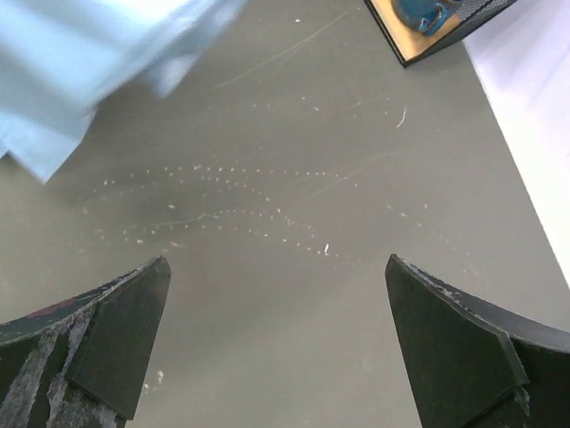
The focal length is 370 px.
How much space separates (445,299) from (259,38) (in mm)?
386

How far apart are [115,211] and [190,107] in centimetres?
12.2

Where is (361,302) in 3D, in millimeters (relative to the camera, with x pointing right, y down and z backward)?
(82, 95, -397)

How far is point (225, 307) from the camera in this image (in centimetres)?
33.3

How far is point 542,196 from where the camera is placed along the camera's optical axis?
59.5cm

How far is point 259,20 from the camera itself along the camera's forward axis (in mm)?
416

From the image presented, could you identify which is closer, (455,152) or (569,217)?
(455,152)

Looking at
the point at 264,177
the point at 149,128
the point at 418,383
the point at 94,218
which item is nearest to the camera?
the point at 418,383

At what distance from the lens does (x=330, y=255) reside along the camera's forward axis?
39.4cm

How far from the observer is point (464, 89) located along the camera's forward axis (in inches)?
22.06

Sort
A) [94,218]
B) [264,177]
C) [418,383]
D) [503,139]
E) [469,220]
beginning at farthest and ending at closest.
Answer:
1. [503,139]
2. [469,220]
3. [264,177]
4. [94,218]
5. [418,383]

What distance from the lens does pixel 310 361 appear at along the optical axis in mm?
358

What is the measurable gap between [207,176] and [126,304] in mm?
250

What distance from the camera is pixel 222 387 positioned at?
31.7cm

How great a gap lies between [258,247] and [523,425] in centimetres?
29.9

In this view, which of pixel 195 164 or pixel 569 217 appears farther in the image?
pixel 569 217

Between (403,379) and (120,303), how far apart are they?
37.7 cm

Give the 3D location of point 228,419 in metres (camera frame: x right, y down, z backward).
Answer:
(-0.048, 0.176, -0.313)

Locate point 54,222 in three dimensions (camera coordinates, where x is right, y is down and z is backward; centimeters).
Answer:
(-18.0, 0.6, -28.8)

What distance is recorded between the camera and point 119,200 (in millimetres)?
312

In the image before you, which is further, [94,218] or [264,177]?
[264,177]

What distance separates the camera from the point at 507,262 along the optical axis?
521mm

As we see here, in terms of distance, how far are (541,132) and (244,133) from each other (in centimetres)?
48.5
